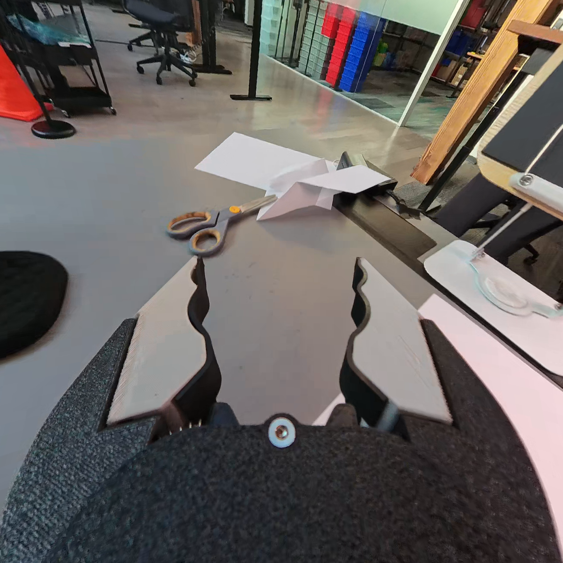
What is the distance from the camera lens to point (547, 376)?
0.31 metres

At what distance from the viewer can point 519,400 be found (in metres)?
0.28

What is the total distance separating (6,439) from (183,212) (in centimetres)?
30.9

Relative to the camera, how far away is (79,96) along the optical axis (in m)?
1.94

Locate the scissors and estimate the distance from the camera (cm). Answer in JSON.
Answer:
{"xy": [207, 225], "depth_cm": 35.4}

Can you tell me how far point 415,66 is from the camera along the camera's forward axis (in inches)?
175.04

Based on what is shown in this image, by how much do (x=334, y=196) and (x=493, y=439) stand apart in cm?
49.2

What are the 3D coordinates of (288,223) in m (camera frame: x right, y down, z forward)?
(0.011, -0.100, 0.409)

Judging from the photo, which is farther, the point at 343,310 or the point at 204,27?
the point at 204,27

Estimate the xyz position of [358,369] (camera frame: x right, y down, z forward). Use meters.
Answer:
(0.023, 0.026, 0.070)

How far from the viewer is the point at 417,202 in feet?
6.61

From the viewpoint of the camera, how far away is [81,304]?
25.6cm

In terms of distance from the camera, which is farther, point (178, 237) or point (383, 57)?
point (383, 57)

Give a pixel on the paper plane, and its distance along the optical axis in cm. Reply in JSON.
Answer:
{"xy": [307, 195], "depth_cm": 41.5}

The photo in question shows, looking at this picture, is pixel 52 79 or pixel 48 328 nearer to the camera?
pixel 48 328

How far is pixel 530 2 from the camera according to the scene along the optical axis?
4.689 ft

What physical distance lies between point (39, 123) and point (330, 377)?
2.55 metres

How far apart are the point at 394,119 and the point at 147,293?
4.52m

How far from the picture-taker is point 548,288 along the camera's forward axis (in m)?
1.60
